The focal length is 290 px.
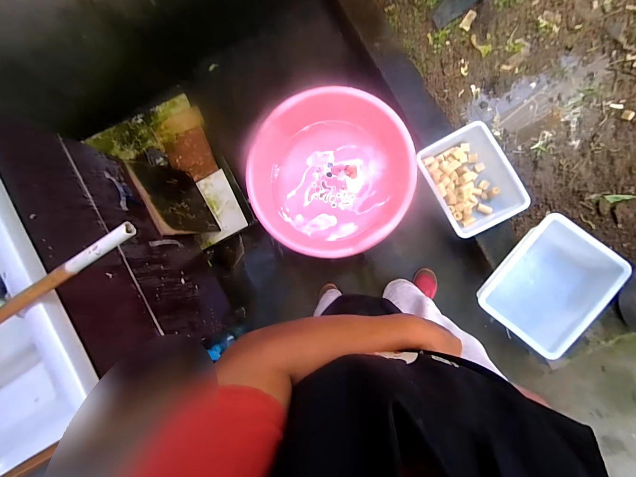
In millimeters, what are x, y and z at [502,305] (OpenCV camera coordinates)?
(649, 235, 1009)

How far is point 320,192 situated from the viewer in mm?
1183

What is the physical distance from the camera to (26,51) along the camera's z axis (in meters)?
1.060

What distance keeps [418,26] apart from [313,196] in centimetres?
81.8

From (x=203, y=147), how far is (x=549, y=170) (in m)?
1.439

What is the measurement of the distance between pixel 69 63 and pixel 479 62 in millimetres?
1668

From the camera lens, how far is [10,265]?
48.9 centimetres

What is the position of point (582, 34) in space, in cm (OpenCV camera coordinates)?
(102.7, -79.3, 111.5)

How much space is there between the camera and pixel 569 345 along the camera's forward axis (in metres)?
0.863

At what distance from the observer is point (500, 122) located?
114.8cm

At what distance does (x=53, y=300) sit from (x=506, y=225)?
3.976 feet

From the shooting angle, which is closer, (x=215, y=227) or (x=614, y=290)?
(x=614, y=290)

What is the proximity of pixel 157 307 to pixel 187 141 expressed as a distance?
0.843 metres

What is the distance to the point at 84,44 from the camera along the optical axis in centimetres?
108.1

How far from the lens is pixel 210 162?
129.1cm

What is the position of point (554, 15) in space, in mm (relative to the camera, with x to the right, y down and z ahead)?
(915, -861, 1108)

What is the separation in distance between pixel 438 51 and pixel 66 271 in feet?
4.586

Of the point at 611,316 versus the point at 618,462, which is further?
the point at 618,462

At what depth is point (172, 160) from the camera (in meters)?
1.277

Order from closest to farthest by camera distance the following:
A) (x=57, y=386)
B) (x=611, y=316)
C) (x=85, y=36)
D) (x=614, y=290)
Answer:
(x=57, y=386), (x=614, y=290), (x=611, y=316), (x=85, y=36)

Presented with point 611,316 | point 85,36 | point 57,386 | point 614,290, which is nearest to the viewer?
point 57,386

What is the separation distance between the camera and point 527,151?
3.690 ft

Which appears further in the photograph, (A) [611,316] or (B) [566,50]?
(B) [566,50]
